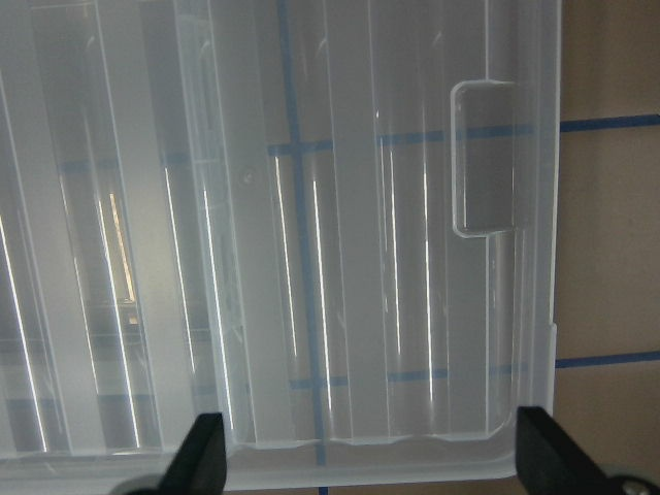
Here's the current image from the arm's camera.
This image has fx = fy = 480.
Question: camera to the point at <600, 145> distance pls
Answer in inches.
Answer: about 17.7 inches

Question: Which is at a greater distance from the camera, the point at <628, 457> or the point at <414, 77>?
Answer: the point at <628, 457>

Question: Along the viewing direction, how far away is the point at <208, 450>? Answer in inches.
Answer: about 5.0 inches

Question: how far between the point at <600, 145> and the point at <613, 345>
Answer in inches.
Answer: about 8.1 inches

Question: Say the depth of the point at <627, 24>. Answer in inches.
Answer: about 16.8 inches

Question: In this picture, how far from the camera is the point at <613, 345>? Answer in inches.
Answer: about 19.4 inches

